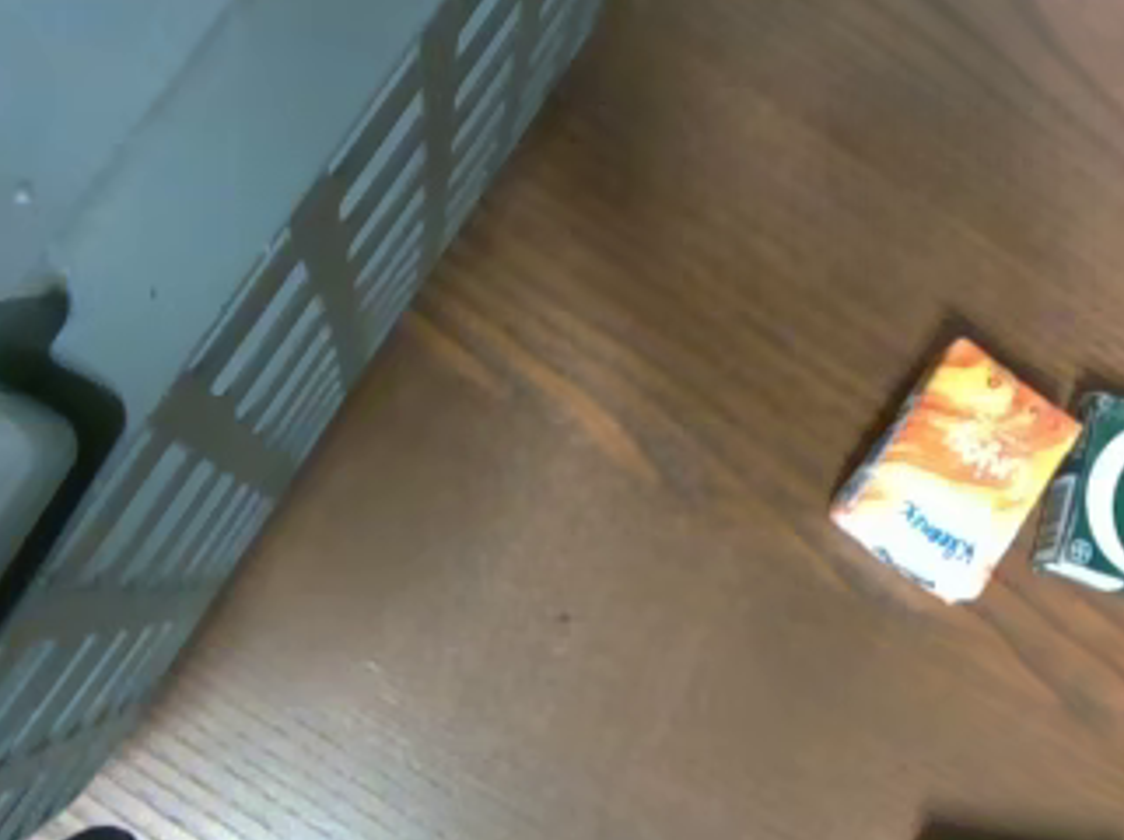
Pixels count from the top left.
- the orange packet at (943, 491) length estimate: 2.9 in.
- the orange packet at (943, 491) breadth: 2.0 in.
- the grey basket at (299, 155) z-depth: 7.0 in.
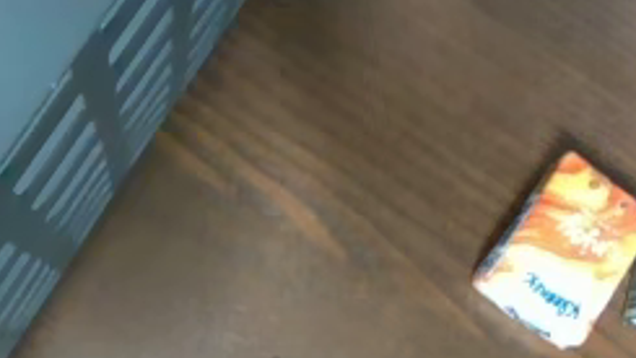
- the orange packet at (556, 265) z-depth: 14.5 in.
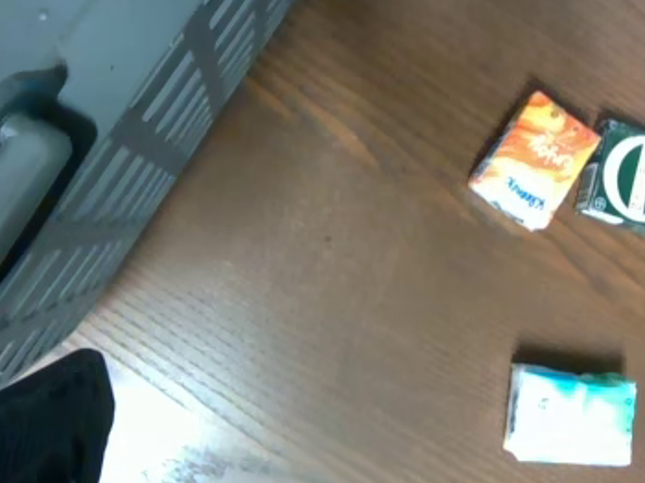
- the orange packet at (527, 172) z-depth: 14.5 in.
